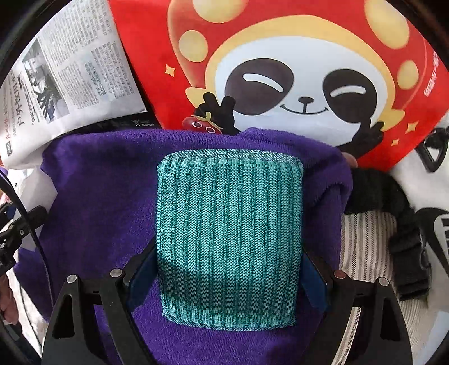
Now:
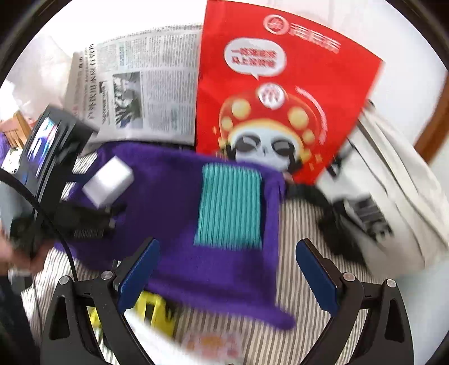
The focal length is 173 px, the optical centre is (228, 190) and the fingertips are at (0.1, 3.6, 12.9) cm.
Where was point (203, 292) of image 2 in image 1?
out of view
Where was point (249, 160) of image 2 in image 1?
[268, 127]
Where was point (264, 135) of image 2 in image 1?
[303, 57]
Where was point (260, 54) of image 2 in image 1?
out of view
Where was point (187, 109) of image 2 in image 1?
[105, 49]
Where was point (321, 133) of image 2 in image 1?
[429, 70]
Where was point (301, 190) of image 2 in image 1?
[371, 183]
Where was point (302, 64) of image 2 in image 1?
out of view
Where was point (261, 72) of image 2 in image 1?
out of view
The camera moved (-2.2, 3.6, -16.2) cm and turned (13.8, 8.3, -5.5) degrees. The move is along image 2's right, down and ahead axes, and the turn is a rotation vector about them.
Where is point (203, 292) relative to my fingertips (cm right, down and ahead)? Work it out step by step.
Match in image 1: out of view, so can't triangulate
Depth by eye ≈ 17.8 cm
Right of the camera ≈ -2.9 cm
Down from the camera ≈ 12.1 cm
Offset = (right, down, depth) - fingertips = (-2.9, 12.1, 17.8) - (0.1, 3.6, 12.9) = (-3.0, 8.5, 4.9) cm
Would the fingertips close on that exact spot? no
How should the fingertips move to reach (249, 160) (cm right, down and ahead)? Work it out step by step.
Match in image 1: (268, 127)
Lens distortion: too large to triangulate
Depth by eye ≈ 27.8 cm
Right of the camera = (x - centre x) * depth / focal length = (249 - 228) * 27.8 / 173 = 3.4 cm
Down from the camera = (y - centre y) * depth / focal length = (160 - 190) * 27.8 / 173 = -4.8 cm
Offset = (right, down, depth) - fingertips = (3.4, -4.8, 27.8) - (0.1, 3.6, 12.9) = (3.3, -8.4, 14.9) cm
Would the fingertips close on that exact spot? no
